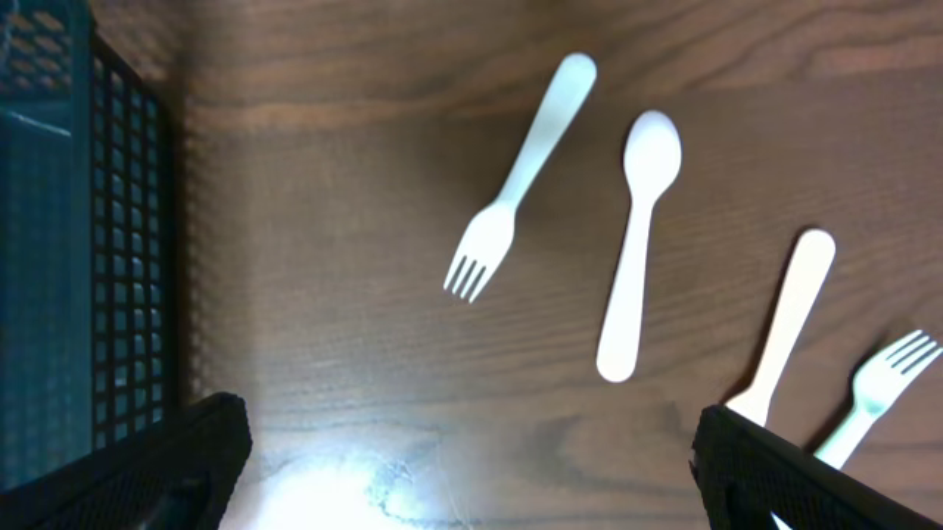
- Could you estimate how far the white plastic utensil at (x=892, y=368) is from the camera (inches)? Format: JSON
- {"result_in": 10.9}
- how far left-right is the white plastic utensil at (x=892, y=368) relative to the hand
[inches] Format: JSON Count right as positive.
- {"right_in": 9.7}
